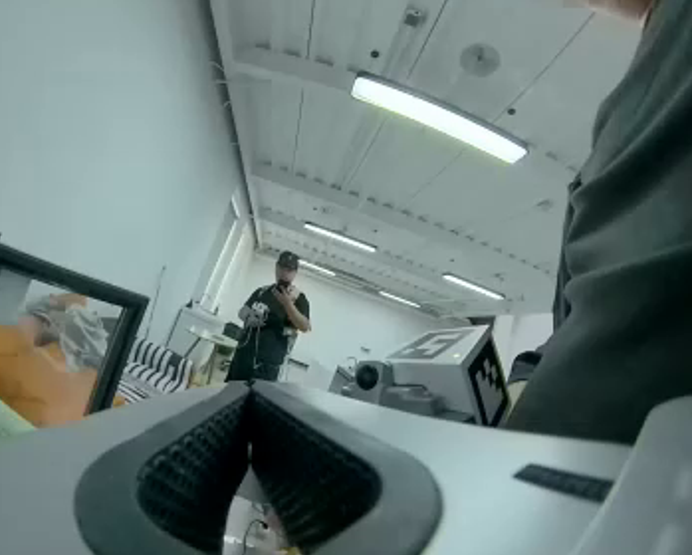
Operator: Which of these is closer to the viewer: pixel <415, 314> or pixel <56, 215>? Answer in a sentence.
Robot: The nearer one is pixel <56, 215>.
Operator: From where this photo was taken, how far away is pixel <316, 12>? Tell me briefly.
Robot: About 1.51 m from the camera.
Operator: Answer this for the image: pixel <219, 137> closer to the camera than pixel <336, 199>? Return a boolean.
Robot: True
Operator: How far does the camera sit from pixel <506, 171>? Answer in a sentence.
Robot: It's roughly 2.66 m from the lens.
